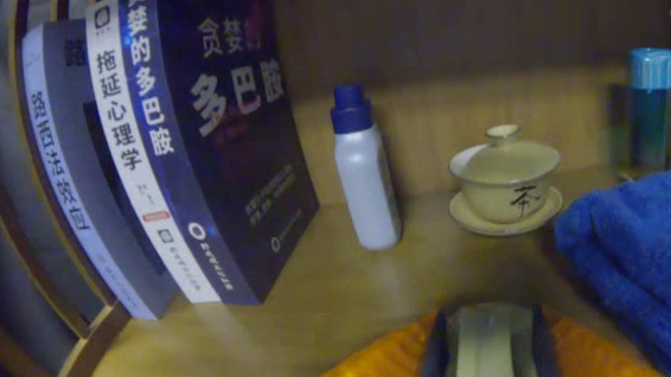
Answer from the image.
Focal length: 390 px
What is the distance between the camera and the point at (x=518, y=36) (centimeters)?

28.6 cm

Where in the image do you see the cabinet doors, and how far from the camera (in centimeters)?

no cabinet doors visible

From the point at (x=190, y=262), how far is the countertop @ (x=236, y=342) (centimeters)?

6.8 cm

